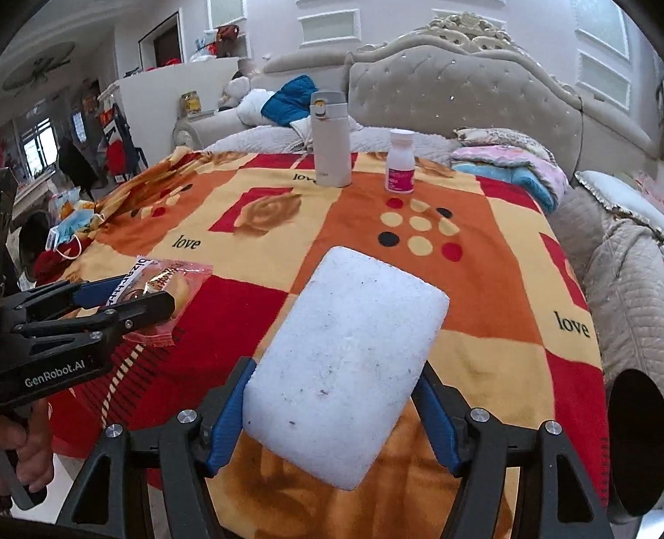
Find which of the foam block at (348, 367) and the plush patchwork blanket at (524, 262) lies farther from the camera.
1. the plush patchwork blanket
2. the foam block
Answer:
1.
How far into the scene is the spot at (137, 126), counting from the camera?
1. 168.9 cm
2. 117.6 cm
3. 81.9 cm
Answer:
2.
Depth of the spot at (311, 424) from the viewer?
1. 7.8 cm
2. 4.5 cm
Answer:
1.
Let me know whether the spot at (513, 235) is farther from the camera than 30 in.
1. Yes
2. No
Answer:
2.
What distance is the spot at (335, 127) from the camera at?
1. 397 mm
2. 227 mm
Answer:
1.
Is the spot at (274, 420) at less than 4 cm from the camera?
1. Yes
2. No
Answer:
2.
